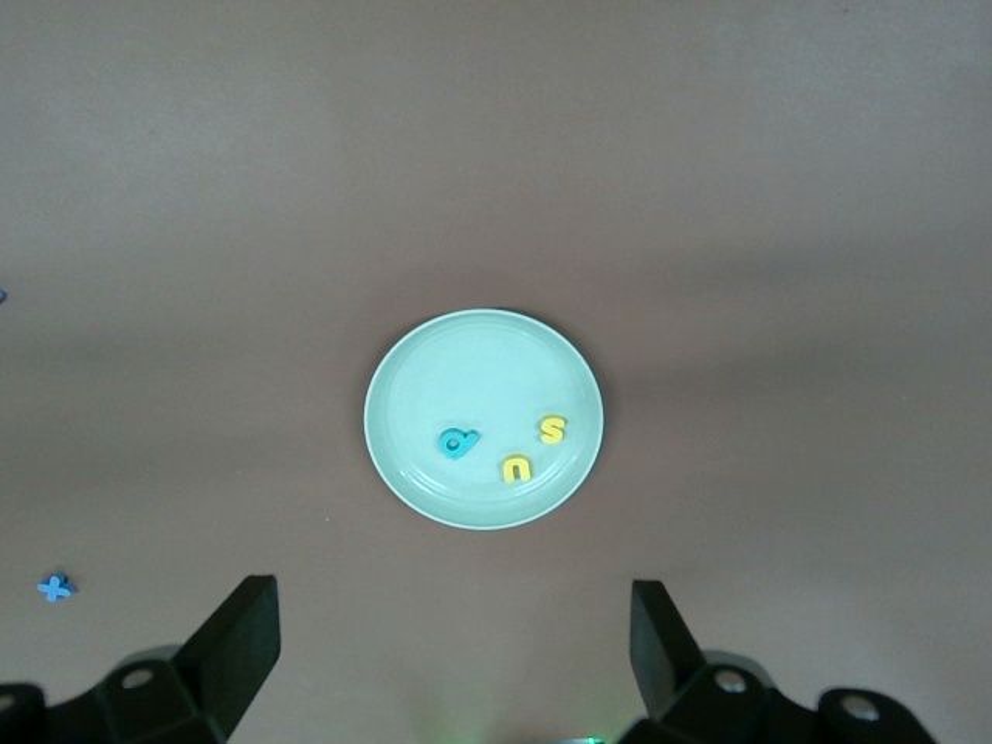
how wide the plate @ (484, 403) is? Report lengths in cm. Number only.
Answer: 19.8
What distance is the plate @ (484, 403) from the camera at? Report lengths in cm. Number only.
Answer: 51.4
